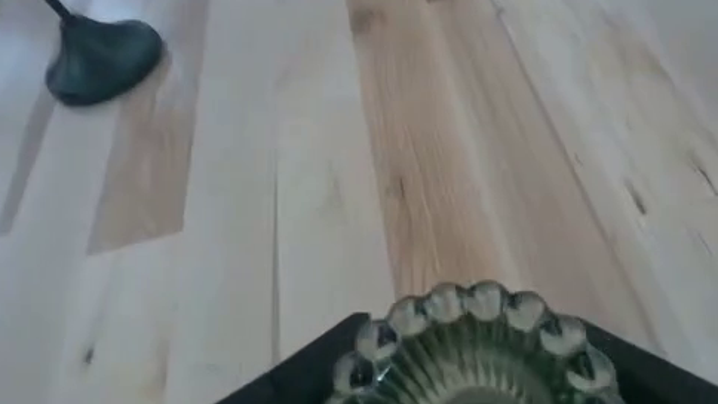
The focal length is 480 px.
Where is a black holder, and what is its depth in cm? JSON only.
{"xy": [109, 57], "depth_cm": 27.3}
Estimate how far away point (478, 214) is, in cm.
18.6
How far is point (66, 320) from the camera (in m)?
0.197
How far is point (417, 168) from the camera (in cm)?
20.5
